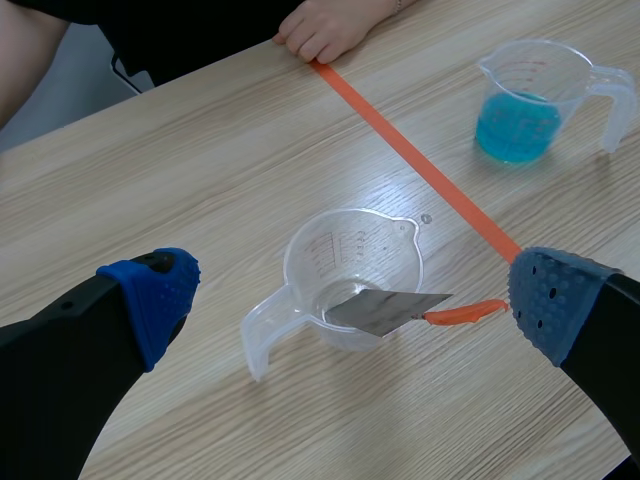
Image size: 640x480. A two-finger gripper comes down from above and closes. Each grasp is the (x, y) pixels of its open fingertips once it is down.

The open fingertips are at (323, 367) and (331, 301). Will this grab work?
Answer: Yes

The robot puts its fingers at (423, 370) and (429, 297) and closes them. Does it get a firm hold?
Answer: No

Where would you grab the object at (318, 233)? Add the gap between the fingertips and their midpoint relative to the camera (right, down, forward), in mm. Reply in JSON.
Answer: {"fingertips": [[330, 365], [332, 285]], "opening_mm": 55, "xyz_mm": [6, 50, 264]}

